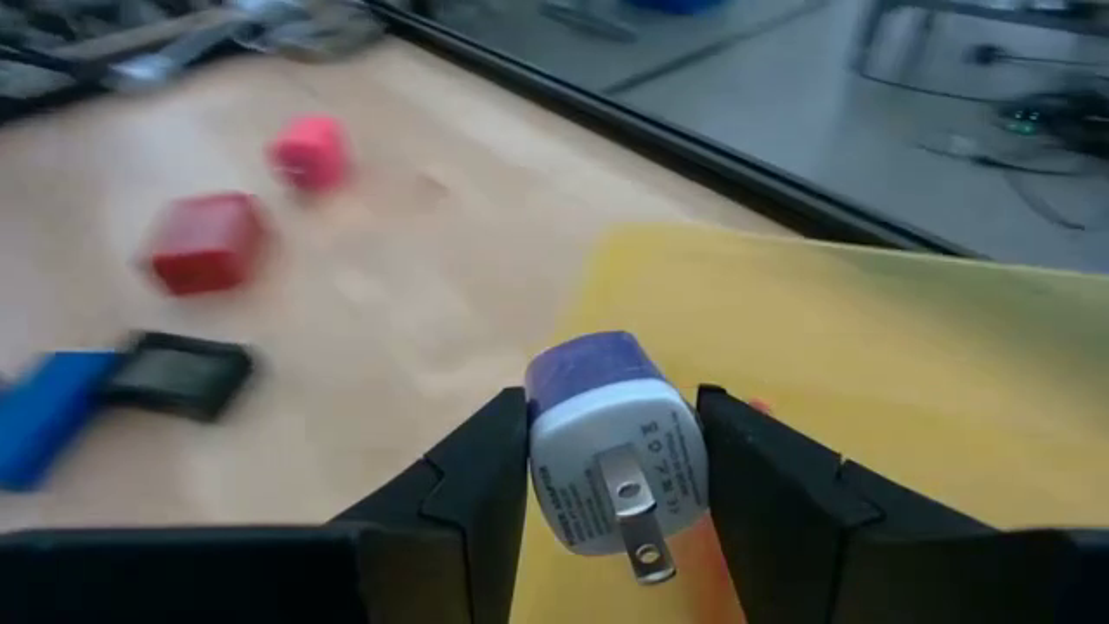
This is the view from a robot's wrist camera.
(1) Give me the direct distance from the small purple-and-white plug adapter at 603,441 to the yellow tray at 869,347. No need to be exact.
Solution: The distance is about 159 millimeters.
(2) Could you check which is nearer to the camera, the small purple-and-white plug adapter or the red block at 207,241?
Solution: I'd say the small purple-and-white plug adapter.
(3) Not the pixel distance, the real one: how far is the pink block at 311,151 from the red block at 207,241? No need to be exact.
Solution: Roughly 93 millimeters in a straight line.
